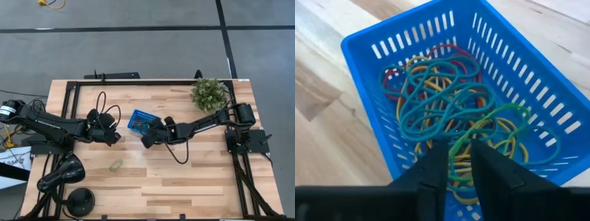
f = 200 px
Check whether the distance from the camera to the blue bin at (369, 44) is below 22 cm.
yes
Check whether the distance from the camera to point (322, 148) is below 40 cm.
yes
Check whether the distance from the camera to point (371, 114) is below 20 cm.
yes
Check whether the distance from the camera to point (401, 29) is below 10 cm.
no
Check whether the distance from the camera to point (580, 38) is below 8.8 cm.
no
